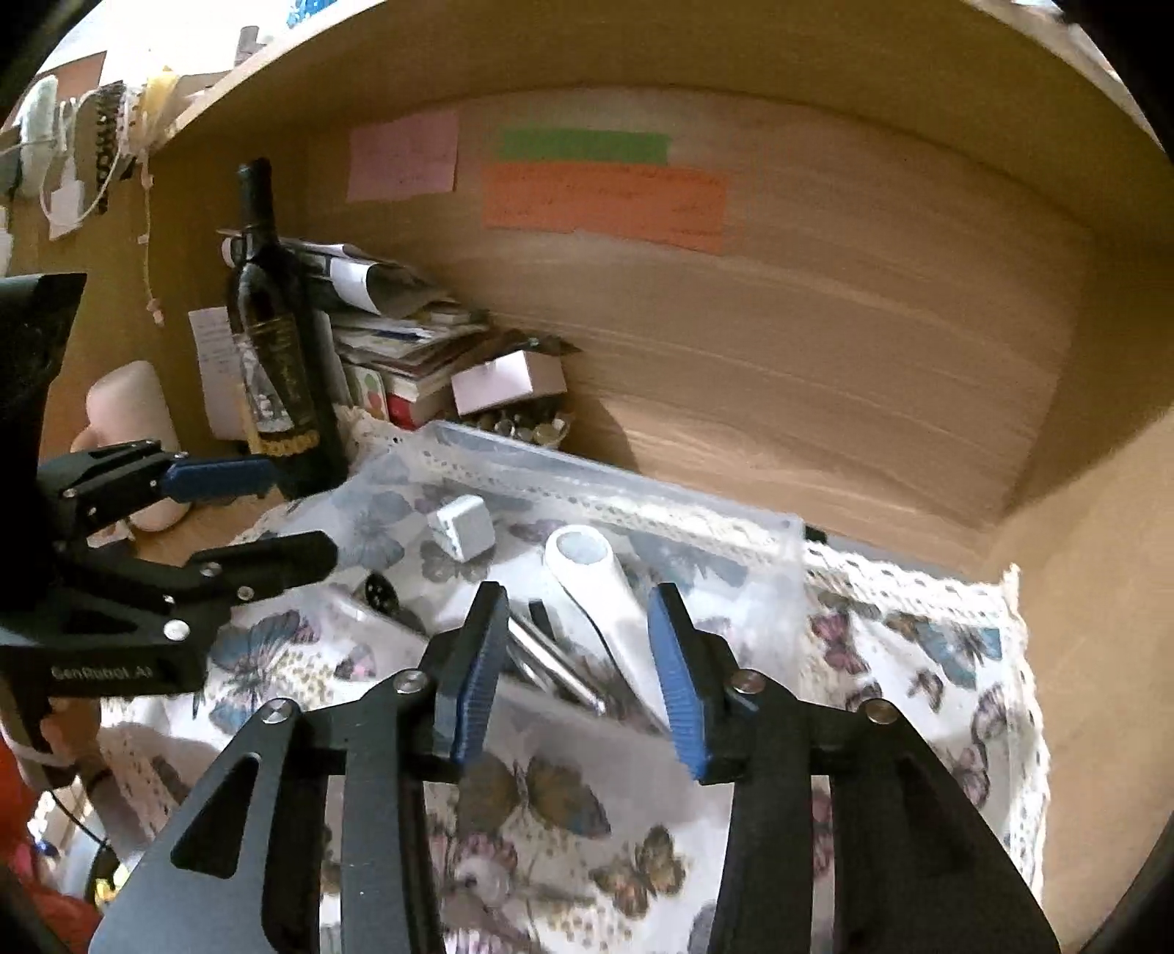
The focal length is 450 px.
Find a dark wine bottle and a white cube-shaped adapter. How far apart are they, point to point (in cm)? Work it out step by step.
Dark wine bottle: pixel (283, 353), depth ≈ 27.8 cm
White cube-shaped adapter: pixel (463, 527), depth ≈ 28.7 cm
Offset across the image ≈ 19.3 cm
Depth offset = 28.7 - 27.8 = 0.9 cm
Straight-line distance = √(offset across the image² + depth offset²) = √(19.3² + 0.9²) = 19.3 cm
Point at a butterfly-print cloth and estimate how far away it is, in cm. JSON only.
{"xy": [558, 808], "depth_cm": 17.2}
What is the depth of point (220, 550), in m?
0.105
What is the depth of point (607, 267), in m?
0.332
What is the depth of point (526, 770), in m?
0.188
